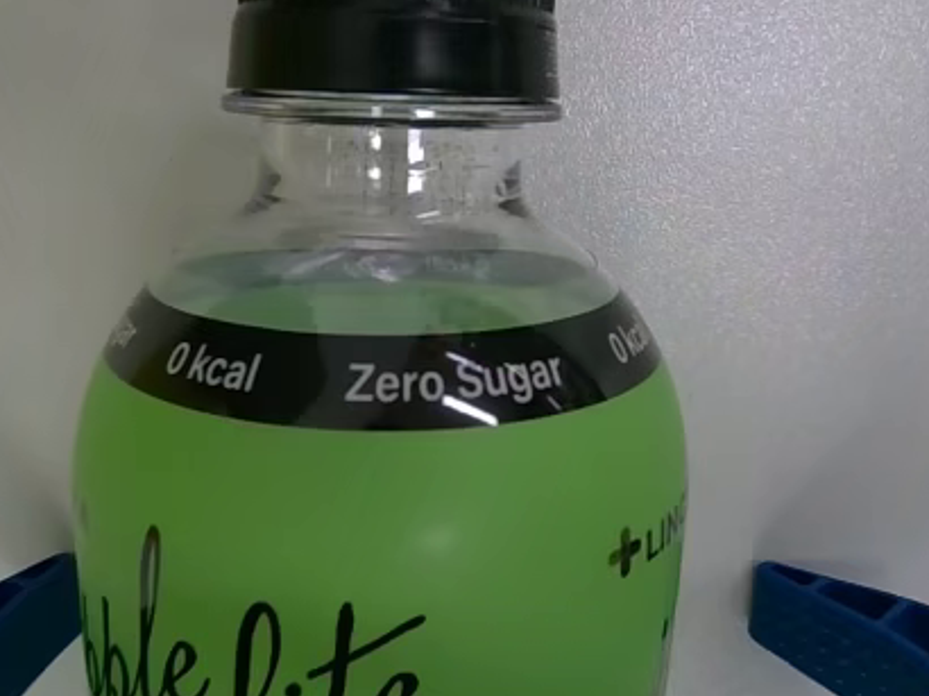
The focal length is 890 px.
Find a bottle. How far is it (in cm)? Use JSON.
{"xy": [379, 549], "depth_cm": 6.6}
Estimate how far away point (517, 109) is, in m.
0.080
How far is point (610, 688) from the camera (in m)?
0.077
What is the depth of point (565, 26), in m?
0.117
